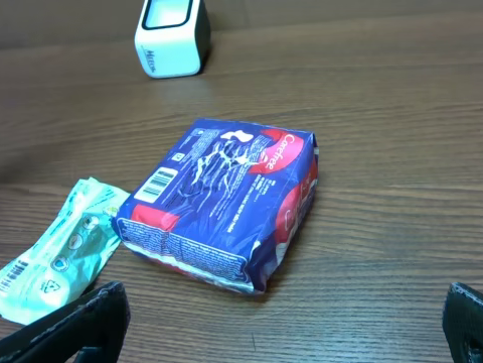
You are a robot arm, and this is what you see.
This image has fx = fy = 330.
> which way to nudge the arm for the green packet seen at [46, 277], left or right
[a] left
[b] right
a
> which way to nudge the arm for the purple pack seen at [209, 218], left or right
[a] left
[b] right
a
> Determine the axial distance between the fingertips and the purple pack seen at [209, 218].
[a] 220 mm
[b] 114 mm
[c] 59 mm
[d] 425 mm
b
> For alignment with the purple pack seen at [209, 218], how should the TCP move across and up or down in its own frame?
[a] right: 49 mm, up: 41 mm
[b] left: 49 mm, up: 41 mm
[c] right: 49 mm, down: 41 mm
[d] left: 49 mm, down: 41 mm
d
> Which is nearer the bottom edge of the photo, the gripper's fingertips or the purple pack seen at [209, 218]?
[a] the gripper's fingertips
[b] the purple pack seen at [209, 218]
a
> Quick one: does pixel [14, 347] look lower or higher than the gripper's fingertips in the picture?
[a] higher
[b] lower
b
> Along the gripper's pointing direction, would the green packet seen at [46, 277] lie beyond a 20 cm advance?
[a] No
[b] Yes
a
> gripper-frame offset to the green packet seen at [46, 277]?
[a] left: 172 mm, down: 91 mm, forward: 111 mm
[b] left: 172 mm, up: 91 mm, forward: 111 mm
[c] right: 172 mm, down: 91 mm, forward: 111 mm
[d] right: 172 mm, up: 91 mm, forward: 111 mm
a
